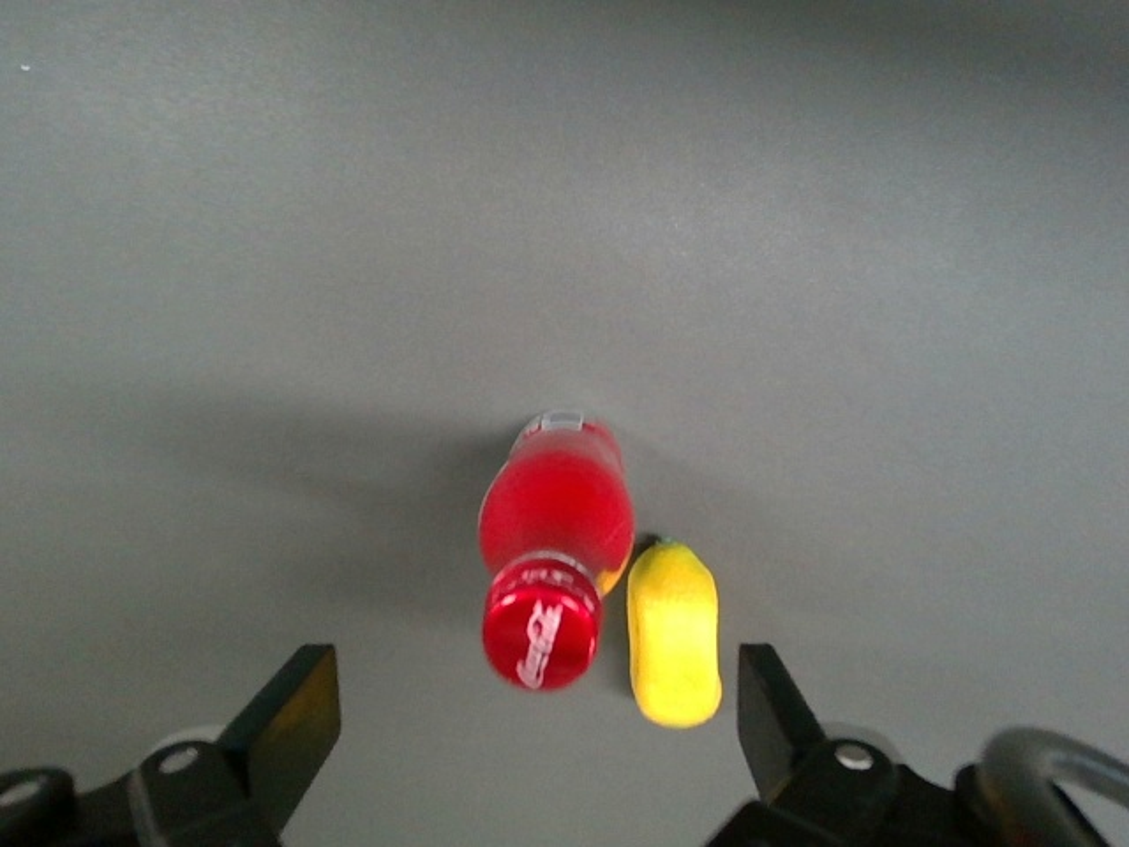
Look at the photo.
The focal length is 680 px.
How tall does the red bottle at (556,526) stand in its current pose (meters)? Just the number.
0.180

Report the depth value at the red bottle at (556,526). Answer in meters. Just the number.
0.177

